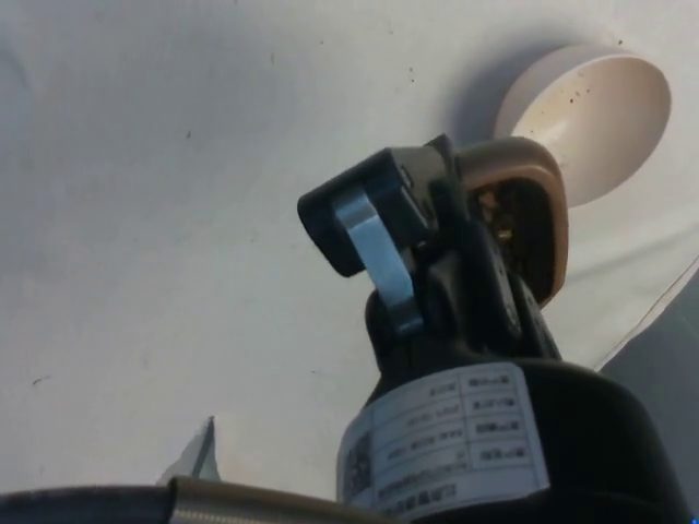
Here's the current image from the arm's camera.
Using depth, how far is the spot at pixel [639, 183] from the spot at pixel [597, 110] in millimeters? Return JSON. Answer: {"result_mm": 115}
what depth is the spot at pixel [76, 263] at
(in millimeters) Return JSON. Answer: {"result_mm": 462}
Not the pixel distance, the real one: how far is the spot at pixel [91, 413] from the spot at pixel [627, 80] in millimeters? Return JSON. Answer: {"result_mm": 493}
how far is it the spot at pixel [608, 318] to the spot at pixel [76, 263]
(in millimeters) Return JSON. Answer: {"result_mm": 513}
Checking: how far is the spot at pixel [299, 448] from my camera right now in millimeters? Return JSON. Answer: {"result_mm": 704}
